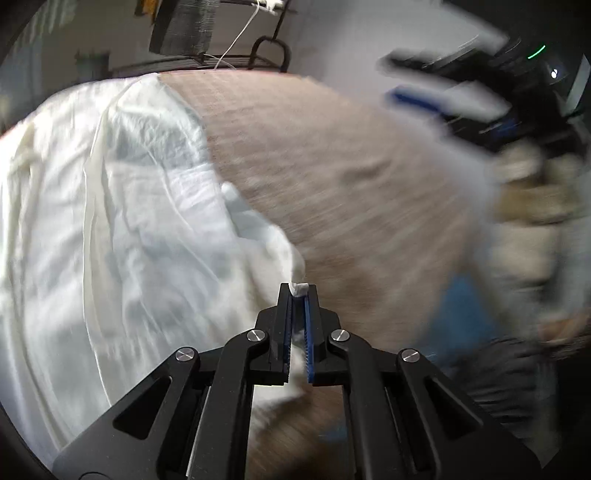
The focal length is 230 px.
### how far apart the white garment located at (122,222) and the bed located at (351,192)
Use a full sentence.
Measured point to point, the white garment located at (122,222) and the bed located at (351,192) are 22.6cm apart.

### From the camera's point of view, is the bed located at (351,192) more than 10cm away? Write 1 for yes and 0 for no.
1

### What depth does the camera see the white garment located at (122,222) at? Use a full sentence.
Relative to the camera, the white garment located at (122,222) sits at a depth of 13.3cm.

### camera to the spot at (358,230) distance pls
Use a full sentence.
Relative to the camera, the spot at (358,230) sits at a depth of 21.2cm.

### Is the spot at (287,175) set back farther from the camera than the spot at (324,421)? Write 1 for yes and 0 for no.
1

